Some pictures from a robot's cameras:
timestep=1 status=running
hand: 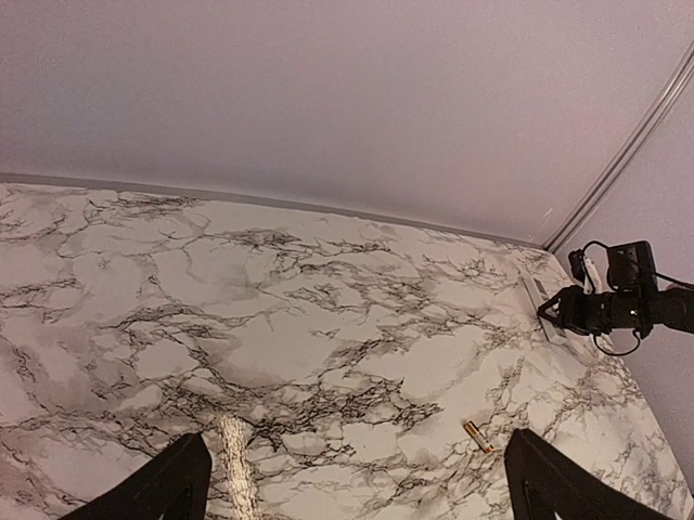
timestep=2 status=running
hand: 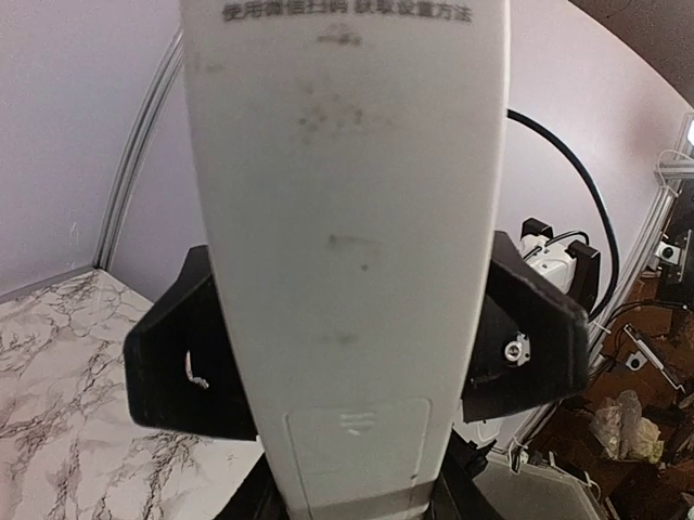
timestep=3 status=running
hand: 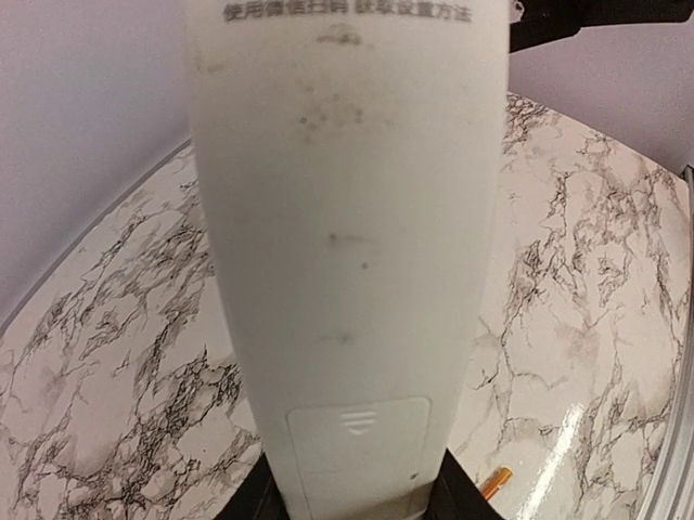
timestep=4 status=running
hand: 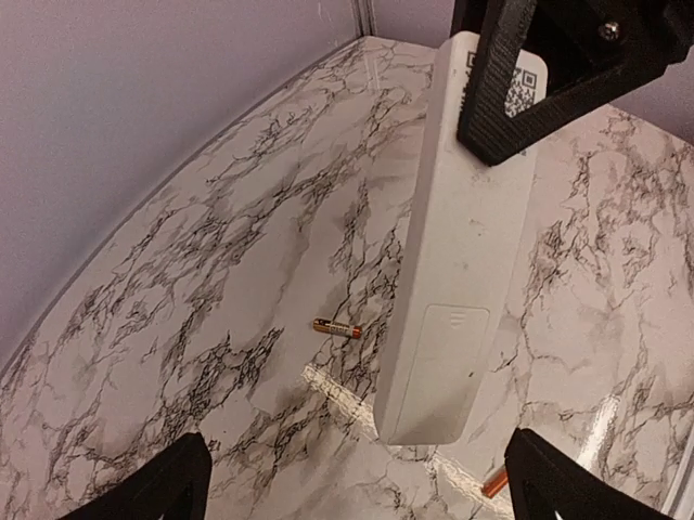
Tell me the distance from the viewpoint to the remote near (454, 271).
around 0.11 meters
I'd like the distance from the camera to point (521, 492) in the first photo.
around 0.08 meters
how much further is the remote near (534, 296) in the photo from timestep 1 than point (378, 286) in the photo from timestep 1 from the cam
around 0.16 meters
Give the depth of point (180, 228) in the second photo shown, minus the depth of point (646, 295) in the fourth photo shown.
0.39 meters
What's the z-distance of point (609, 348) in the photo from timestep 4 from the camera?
around 0.27 meters
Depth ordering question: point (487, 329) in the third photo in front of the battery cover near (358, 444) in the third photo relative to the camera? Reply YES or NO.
NO
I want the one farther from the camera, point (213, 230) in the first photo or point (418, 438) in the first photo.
point (213, 230) in the first photo
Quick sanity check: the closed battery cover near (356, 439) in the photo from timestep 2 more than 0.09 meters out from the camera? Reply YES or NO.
NO
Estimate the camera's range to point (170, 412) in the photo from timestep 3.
around 0.29 meters
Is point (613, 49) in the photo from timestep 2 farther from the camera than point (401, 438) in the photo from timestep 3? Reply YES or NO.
YES
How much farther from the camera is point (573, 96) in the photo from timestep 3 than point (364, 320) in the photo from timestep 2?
0.44 meters
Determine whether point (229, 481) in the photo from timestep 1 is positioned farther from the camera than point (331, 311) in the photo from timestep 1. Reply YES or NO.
NO
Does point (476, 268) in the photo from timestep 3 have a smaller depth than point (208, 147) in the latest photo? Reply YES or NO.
YES
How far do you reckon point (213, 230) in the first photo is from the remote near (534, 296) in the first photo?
around 0.57 meters
